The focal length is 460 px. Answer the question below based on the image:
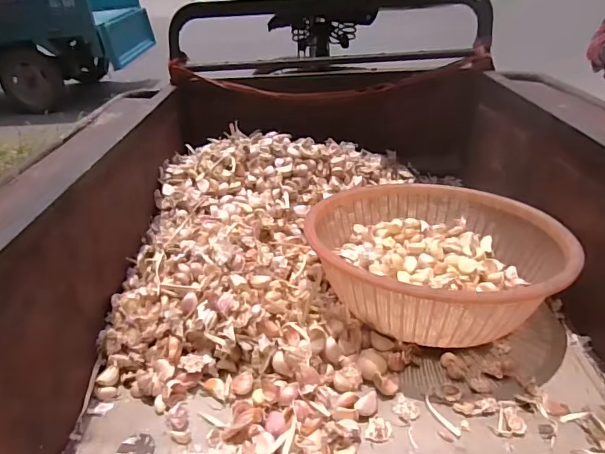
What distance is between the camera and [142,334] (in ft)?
1.894

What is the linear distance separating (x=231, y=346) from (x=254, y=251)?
0.601ft

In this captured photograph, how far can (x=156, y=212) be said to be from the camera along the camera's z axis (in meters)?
0.815

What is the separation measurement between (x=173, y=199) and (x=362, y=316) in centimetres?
41.0

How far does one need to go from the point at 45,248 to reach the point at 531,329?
0.612m

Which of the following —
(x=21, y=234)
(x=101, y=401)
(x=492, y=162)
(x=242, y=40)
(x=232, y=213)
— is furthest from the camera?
(x=242, y=40)

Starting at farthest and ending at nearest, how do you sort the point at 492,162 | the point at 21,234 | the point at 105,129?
the point at 492,162 → the point at 105,129 → the point at 21,234

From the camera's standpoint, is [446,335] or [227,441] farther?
[446,335]

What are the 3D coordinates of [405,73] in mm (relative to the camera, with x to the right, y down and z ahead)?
(212, -319, 974)

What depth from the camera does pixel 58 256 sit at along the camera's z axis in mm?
479

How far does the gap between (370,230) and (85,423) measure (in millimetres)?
503

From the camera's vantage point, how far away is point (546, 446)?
484mm

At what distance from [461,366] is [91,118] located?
0.692 m

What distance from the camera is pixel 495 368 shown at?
56.7cm

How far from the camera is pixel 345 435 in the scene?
1.545 ft

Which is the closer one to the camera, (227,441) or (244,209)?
(227,441)

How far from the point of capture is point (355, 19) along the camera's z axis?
1046 mm

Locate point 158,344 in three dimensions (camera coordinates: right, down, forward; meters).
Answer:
(-0.187, 0.153, 0.576)

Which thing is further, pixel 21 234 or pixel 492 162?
pixel 492 162

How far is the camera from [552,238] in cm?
63.9

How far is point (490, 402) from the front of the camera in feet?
1.714

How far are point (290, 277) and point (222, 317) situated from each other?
17.2cm

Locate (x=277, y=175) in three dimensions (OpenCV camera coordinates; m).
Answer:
(-0.048, -0.097, 0.876)
